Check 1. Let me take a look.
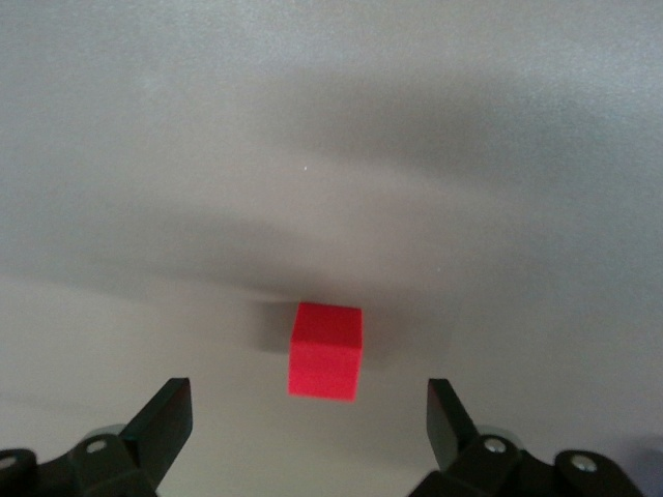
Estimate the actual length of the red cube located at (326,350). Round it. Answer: 5 centimeters
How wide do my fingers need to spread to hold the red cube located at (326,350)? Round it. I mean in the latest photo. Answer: 3 centimeters
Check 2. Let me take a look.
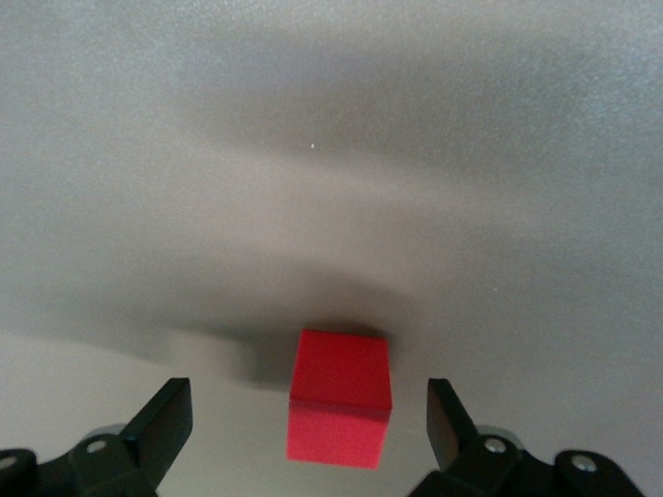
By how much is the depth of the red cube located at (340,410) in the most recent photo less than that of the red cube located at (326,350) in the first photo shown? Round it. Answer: 5 centimeters
